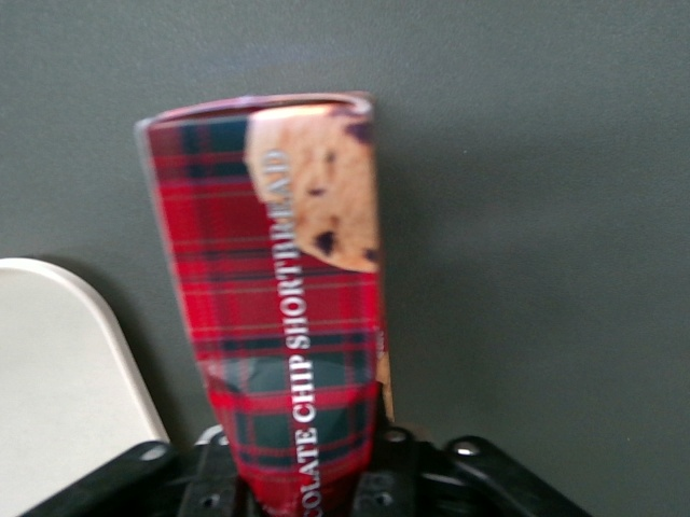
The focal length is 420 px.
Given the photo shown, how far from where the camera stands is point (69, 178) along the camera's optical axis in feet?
0.445

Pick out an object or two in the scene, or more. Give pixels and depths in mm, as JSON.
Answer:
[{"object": "red cookie box", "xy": [287, 291], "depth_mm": 80}]

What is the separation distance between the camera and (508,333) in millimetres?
162

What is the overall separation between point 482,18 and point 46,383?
7.97 inches

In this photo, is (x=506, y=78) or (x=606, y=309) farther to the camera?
(x=606, y=309)

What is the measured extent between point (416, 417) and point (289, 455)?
0.323ft

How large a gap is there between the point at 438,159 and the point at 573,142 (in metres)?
0.046

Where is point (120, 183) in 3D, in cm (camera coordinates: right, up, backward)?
(-7.5, 2.7, -13.8)

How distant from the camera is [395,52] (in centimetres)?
12.7

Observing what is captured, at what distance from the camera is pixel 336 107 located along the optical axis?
0.234 ft

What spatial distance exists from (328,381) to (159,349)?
10.5 centimetres

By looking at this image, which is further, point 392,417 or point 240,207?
point 392,417

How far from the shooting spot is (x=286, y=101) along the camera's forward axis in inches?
2.93

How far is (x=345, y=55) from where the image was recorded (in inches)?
5.05

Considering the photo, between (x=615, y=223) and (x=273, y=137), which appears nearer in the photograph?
(x=273, y=137)

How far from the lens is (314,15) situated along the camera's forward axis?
12.5 centimetres

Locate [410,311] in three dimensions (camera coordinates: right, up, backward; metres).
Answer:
(0.023, -0.018, -0.158)

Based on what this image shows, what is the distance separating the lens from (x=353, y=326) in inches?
3.24
